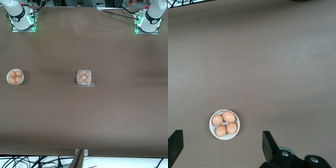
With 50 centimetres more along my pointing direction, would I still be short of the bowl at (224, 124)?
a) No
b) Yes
a)
